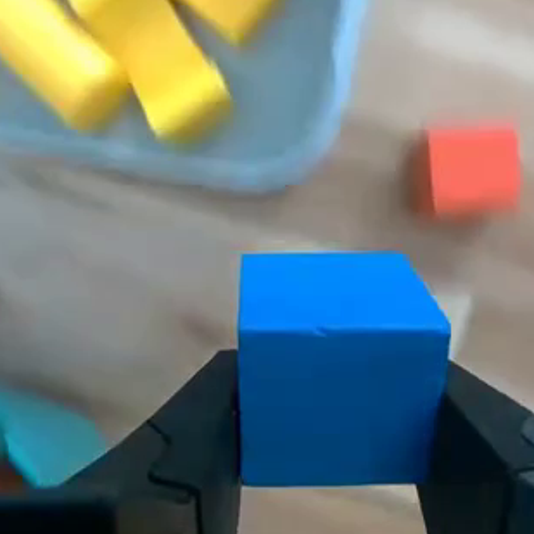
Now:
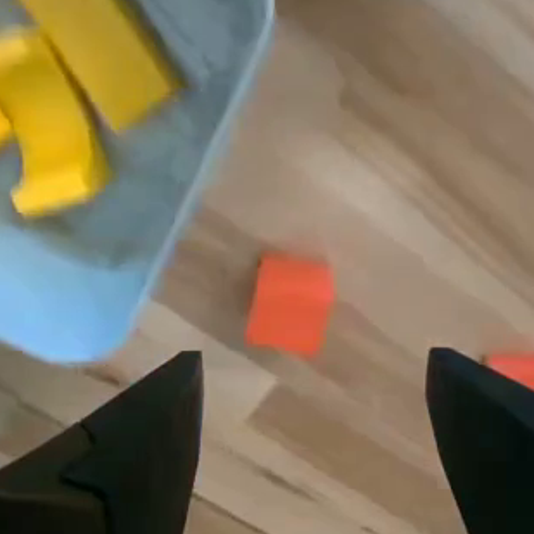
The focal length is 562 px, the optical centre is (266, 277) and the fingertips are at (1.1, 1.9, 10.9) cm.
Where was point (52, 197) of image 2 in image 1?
[187, 101]
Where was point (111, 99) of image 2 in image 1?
out of view
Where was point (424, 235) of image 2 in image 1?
out of view
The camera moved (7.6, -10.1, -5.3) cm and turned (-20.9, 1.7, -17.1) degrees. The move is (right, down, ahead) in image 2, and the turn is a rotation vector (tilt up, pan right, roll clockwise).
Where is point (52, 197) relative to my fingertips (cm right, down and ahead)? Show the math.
In image 1: (187, 101)
Lens distortion: small
Corrected for the turn = (187, 101) rotated by (20.9, -1.7, 17.1) degrees = (254, -189)
Disparity in y = -189 - 197 = -386 px
Pixels from centre = -189 - 277 = -466 px
Depth = (focal length × move down - pixels from centre × move ahead) / disparity = (562 × (-10.1) - (-466) × (-5.3)) / (-386) = (-5676.2 - 2469.8) / (-386) = -8146 / (-386) = 21.1 cm
Right of the camera = (x - centre x) × depth / focal length = (52 - 266) × 21.1 / 562 = -8.0 cm
Down from the camera = (y - centre y) × depth / focal length = (197 - 277) × 21.1 / 562 = -3.0 cm
Offset = (right, down, depth) - fingertips = (-8.0, -3.0, 21.1) - (1.1, 1.9, 10.9) = (-9.1, -4.9, 10.2) cm
Is that point where the fingertips would close? no
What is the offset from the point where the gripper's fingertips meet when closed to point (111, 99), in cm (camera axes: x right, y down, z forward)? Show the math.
In image 1: out of view, so can't triangulate
Estimated depth ≈ 21.0 cm
Right of the camera = (x - centre x) × depth / focal length = (111 - 266) × 21.0 / 562 = -5.8 cm
Down from the camera = (y - centre y) × depth / focal length = (99 - 277) × 21.0 / 562 = -6.7 cm
Offset = (right, down, depth) - fingertips = (-5.8, -6.7, 21.0) - (1.1, 1.9, 10.9) = (-6.9, -8.6, 10.1) cm
Is that point where the fingertips would close? no
